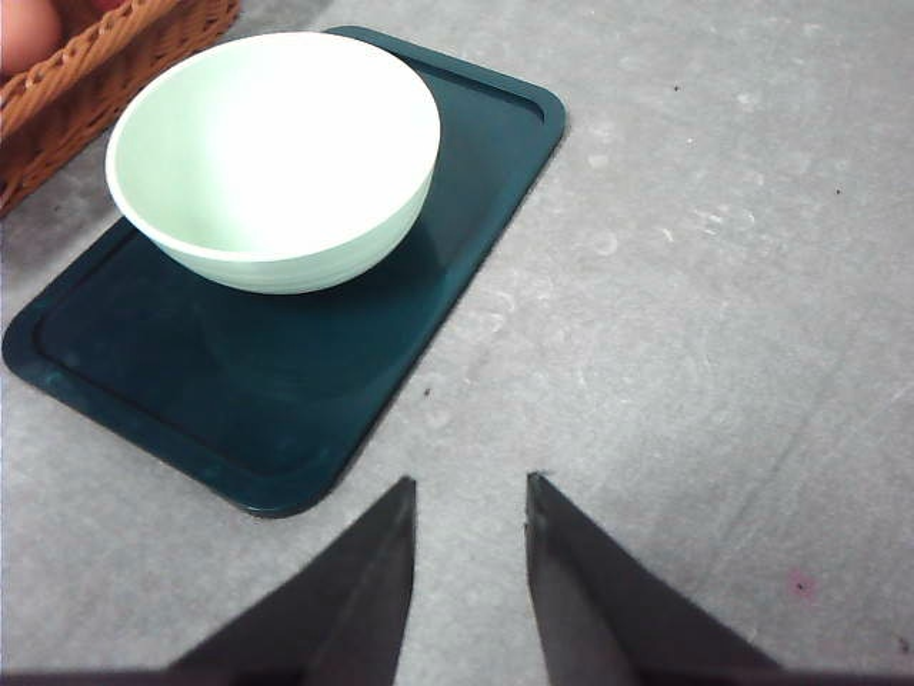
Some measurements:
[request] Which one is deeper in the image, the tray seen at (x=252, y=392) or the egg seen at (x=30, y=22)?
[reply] the egg
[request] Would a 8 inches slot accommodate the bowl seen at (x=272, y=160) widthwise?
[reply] yep
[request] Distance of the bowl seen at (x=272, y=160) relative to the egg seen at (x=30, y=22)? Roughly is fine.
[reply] 6 inches
